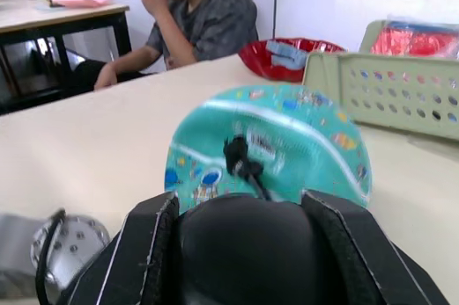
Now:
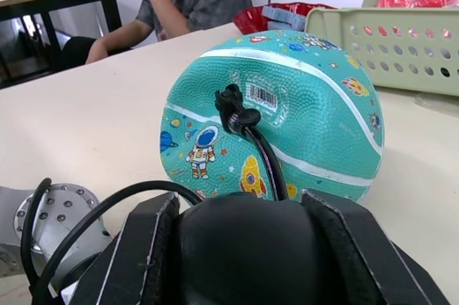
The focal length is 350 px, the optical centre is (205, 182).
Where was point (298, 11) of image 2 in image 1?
[301, 47]
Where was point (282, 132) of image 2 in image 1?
[280, 178]
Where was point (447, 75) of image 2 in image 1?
[438, 118]
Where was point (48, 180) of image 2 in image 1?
[62, 210]
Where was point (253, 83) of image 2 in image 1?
[253, 132]
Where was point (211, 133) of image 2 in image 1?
[216, 174]
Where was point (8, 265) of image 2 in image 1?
[21, 290]
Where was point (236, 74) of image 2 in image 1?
[238, 123]
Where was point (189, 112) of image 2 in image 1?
[194, 152]
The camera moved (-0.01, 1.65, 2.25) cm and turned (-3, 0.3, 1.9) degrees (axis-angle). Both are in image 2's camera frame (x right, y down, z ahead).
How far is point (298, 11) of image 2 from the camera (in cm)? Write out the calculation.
In image 1: (301, 47)
Lens distortion: small
With the camera's turn undone = (301, 47) rotated by (3, -0.3, -1.9) degrees = (296, 23)
Parallax in y = 23 - 11 = 12 px
Pixels from centre = 23 - 182 = -159 px
Depth = (focal length · move down - pixels from centre · move ahead) / parallax = (350 · 1.65 - (-159) · 2.25) / 12 = (577.5 - (-357.75)) / 12 = 935.25 / 12 = 77.9 cm
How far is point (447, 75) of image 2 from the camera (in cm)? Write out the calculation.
In image 1: (438, 118)
Lens distortion: too large to triangulate
Depth ≈ 44.0 cm
